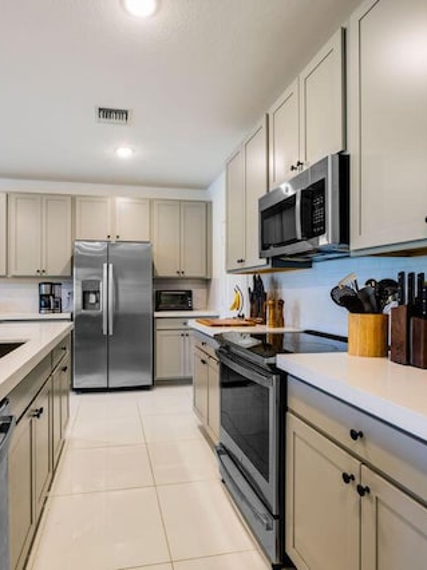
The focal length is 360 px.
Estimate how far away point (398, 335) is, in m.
1.402
